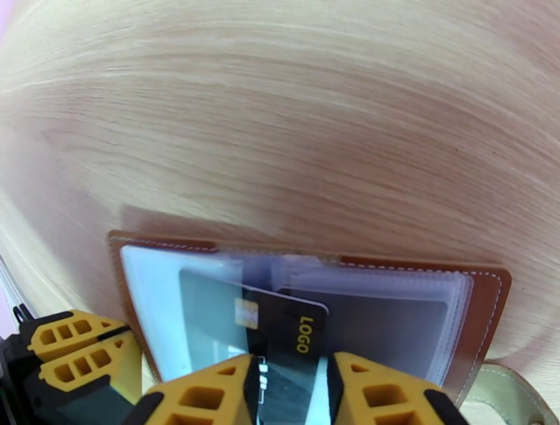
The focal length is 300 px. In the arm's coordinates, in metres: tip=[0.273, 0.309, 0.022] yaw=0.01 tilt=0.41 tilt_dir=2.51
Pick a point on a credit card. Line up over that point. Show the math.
Credit card: pixel (297, 328)
Spot straight below the gripper: (299, 359)
Offset right in the image ≈ 0.000 m
Offset up in the image ≈ 0.014 m
Image right, in the arm's axes = (cos(yaw), sin(yaw)) = (cos(0.01), sin(0.01)) = (1.000, 0.010)
Image up, in the arm's axes = (-sin(yaw), cos(yaw)) = (-0.010, 1.000)
Move = offset right × image right + offset up × image up = 0.000 × (1.000, 0.010) + 0.014 × (-0.010, 1.000) = (0.000, 0.014) m
New position = tip + move = (0.273, 0.309) + (0.000, 0.014) = (0.273, 0.323) m
Length of the move = √(0.000² + 0.014²) = 0.014 m
Lined up before the move (within 0.02 m)? 0.014 < 0.02, so yes
